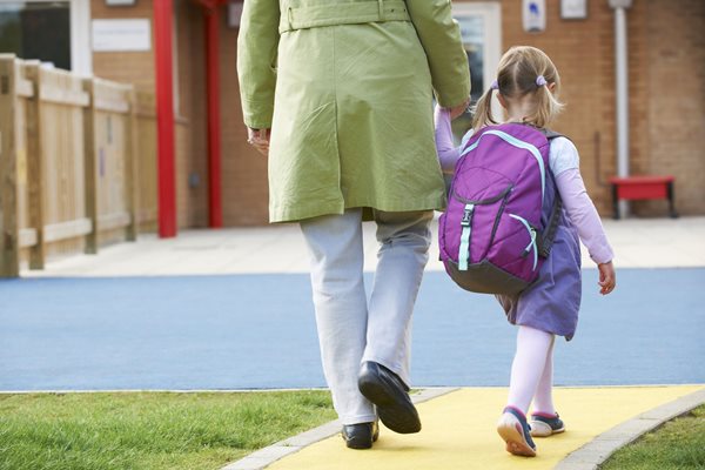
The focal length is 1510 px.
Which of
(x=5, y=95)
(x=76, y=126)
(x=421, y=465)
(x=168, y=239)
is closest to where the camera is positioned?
(x=421, y=465)

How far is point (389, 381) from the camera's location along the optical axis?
4.29m

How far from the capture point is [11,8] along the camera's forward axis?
18.1 m

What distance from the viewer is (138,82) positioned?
18.0 meters

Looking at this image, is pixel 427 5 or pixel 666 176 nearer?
pixel 427 5

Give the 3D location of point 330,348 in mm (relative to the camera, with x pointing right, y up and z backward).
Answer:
(-65, -337, -4496)

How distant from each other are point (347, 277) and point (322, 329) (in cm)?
17

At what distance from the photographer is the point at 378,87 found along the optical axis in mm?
4398

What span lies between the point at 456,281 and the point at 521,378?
0.33 metres

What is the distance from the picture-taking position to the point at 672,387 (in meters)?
5.61

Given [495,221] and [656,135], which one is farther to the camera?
[656,135]

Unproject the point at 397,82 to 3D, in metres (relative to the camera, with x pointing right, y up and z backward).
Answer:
(0.13, 0.44, -4.41)

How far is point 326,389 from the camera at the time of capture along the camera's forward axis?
5.74m

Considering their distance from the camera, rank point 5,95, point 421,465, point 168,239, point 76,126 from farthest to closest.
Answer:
point 168,239 > point 76,126 > point 5,95 > point 421,465

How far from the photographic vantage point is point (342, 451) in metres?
4.43

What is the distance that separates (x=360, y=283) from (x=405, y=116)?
519mm

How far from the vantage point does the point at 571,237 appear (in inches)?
176

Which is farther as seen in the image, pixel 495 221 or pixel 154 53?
pixel 154 53

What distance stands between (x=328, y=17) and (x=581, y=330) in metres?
3.54

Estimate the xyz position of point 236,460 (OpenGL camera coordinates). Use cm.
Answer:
(-34, -66, -441)

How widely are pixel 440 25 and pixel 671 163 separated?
1509cm

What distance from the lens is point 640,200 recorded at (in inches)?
750

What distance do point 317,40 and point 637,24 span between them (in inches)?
590
